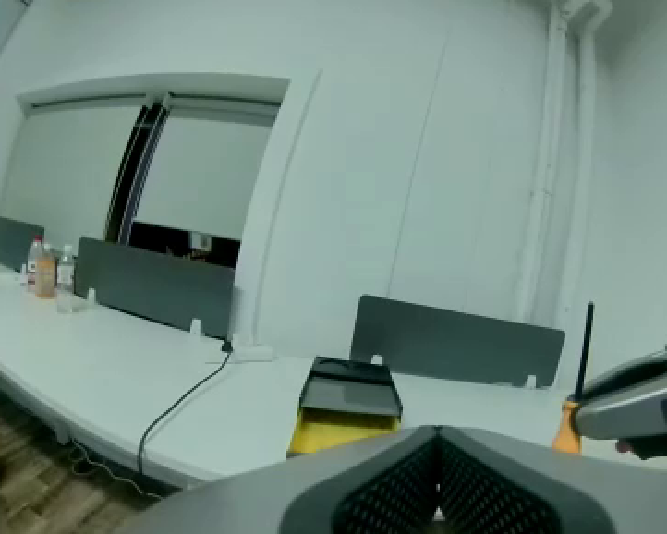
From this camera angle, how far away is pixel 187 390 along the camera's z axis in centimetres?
60.4

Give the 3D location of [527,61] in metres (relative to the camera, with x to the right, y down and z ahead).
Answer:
(0.853, -1.064, 0.985)

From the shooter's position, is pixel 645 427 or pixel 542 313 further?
pixel 542 313

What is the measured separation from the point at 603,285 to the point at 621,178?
0.542m

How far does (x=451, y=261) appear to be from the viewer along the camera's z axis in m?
0.987

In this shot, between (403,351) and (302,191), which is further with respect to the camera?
(302,191)

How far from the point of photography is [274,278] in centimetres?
107.4

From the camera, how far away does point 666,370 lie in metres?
0.097

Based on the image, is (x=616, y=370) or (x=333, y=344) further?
(x=333, y=344)

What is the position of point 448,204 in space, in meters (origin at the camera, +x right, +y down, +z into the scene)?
(0.426, -0.252, 1.000)

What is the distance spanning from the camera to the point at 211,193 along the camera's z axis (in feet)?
4.312

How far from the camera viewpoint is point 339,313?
1035 mm

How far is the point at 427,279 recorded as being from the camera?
39.23 inches

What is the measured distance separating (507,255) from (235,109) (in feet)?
4.612

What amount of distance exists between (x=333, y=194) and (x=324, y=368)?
642mm

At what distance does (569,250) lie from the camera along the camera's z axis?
85.5cm

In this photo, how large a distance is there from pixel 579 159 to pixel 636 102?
1.649 ft

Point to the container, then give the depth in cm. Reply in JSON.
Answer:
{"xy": [346, 394], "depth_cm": 57.1}
